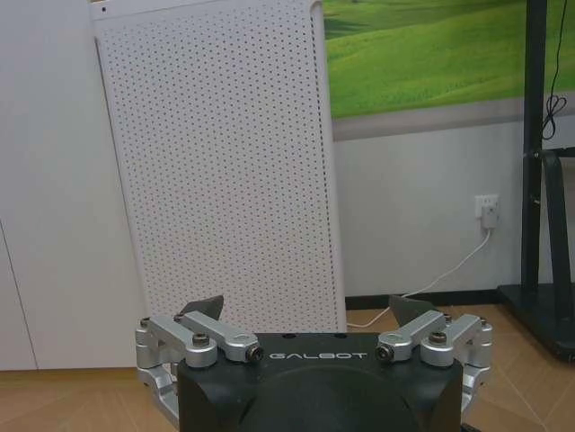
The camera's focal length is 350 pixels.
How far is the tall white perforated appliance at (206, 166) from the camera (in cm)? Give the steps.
Physical span ~ 52.8 cm
Edges: (120, 173), (332, 157)
Span in the image = sqrt((332 - 120)**2 + (173 - 157)**2) = 213 px
Distance from the camera = focal length * physical span / span in the image = 350 * 52.8 / 213 = 86.8 cm
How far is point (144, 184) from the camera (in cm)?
88.1
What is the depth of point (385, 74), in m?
1.256
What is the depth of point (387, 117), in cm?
128.4
